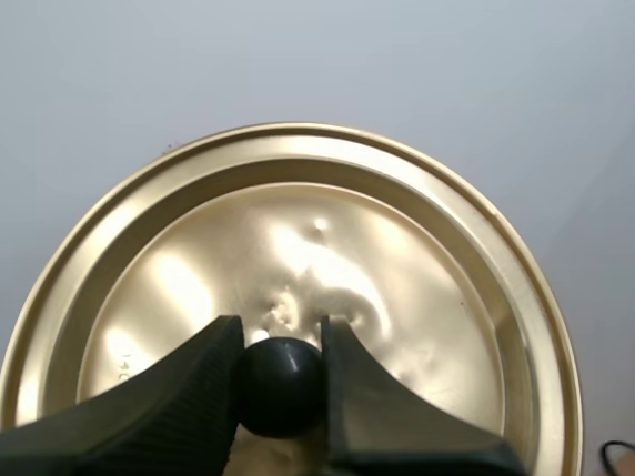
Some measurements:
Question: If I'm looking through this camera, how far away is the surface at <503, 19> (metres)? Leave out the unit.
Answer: 0.425

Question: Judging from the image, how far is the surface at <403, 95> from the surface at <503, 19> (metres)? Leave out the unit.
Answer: 0.135

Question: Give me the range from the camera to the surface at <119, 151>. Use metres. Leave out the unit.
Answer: 0.374

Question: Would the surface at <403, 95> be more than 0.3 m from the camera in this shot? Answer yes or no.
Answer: Yes.

